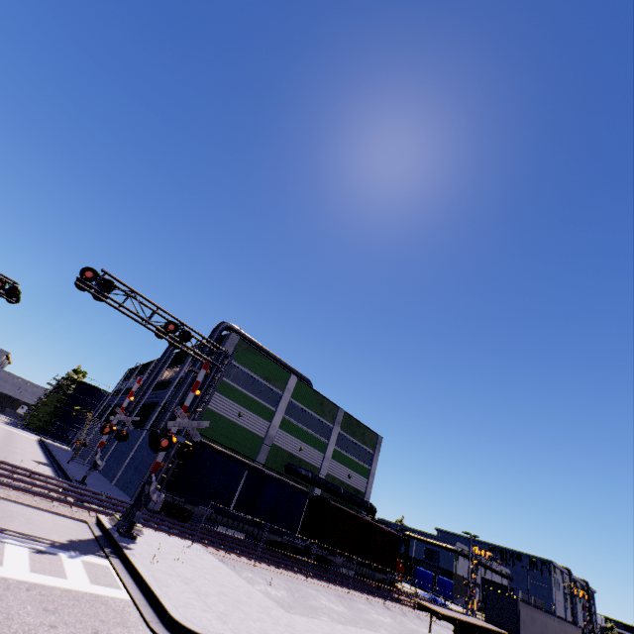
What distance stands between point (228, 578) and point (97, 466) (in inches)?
587

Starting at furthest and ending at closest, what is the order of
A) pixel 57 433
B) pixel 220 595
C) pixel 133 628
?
pixel 57 433, pixel 220 595, pixel 133 628

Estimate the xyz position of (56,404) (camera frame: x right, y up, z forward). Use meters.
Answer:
(-52.32, -17.64, 63.78)

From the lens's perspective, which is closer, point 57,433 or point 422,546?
point 57,433

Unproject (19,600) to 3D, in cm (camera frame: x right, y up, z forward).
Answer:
(-569, -542, 606)

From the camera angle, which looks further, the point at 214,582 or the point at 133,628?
the point at 214,582

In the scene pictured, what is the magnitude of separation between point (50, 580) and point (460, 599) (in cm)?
9000

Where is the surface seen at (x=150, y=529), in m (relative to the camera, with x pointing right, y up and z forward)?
(-8.24, -10.49, 15.65)

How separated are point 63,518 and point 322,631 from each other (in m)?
10.8

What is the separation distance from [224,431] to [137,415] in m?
15.3

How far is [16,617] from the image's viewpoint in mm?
5535

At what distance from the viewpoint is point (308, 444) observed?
111 feet

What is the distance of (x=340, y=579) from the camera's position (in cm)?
2486

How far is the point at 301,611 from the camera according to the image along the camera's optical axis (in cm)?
1412

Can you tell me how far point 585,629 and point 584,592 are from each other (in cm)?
477

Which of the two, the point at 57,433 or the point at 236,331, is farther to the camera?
the point at 57,433

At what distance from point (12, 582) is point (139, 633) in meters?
2.82

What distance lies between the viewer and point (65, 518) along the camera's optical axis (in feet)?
42.0

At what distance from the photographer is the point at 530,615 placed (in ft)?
86.6

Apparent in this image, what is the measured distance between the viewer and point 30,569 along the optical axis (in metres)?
7.46

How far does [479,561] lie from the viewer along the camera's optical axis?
74875 millimetres

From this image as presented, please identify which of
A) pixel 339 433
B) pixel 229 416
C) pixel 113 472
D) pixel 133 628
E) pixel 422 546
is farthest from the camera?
pixel 422 546

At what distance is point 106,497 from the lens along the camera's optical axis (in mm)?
19719
